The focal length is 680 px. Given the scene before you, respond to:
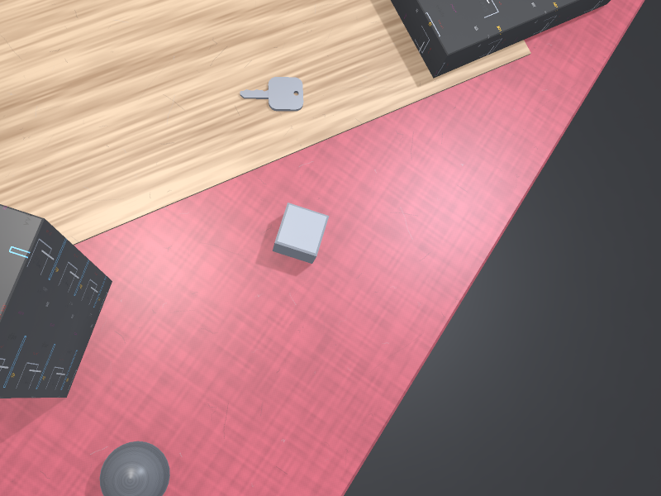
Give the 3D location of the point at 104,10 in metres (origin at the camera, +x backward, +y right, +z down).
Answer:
(-0.513, -0.171, -0.180)

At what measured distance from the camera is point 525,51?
556 mm

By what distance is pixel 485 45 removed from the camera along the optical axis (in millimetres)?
521

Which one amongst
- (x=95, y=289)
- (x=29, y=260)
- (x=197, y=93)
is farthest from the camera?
(x=197, y=93)

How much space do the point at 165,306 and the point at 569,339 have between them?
36.73 inches

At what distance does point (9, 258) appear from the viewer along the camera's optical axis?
0.981 feet

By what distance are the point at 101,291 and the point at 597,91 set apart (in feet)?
3.83

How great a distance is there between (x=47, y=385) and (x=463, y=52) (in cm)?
36.9

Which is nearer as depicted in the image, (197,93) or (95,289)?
(95,289)

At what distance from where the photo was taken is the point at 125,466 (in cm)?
41.2

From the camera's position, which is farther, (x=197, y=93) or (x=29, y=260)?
(x=197, y=93)

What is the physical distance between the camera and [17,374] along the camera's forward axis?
0.34 metres

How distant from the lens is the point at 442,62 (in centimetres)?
51.4

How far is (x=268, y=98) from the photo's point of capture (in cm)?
51.5

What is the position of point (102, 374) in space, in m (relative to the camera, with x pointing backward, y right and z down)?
(-0.461, -0.155, 0.086)

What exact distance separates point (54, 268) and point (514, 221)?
1.03 metres

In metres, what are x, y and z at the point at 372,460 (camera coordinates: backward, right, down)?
(-1.130, 0.070, 0.353)

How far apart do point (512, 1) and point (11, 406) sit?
46.2 cm

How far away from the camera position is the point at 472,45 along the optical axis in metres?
0.51

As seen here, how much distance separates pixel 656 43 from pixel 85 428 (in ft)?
4.44

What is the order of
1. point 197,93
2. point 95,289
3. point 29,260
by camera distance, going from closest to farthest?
1. point 29,260
2. point 95,289
3. point 197,93

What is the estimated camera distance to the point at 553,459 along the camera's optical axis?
1172 mm

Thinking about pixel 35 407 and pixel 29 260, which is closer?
pixel 29 260
